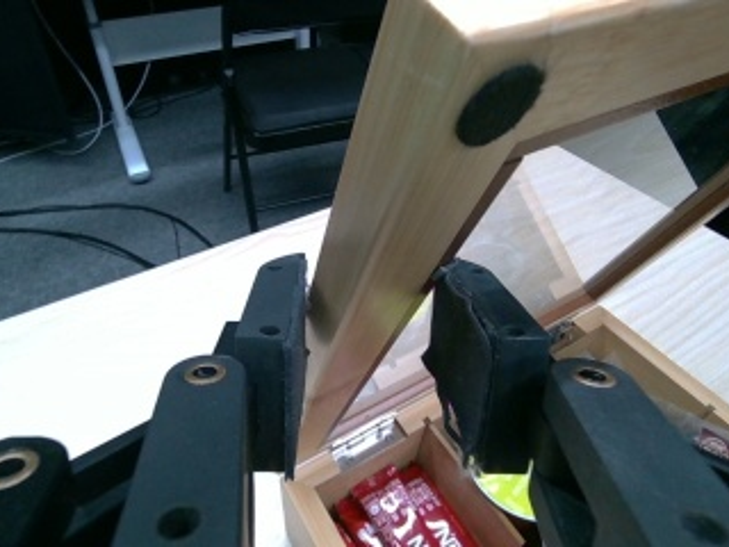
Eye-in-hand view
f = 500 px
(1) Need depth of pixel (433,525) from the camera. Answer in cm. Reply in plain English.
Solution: The range from the camera to pixel (433,525) is 24.1 centimeters.
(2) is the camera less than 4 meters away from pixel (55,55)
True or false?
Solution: true
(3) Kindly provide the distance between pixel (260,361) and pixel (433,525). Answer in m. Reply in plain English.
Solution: Pixel (260,361) and pixel (433,525) sit about 0.205 meters from each other.
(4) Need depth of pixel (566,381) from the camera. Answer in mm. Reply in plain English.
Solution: The range from the camera to pixel (566,381) is 70 millimeters.
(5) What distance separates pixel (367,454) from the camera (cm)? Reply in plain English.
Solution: The z-distance from the camera to pixel (367,454) is 24.4 centimeters.
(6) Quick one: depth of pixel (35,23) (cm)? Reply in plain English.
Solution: The distance from the camera to pixel (35,23) is 128.5 centimeters.
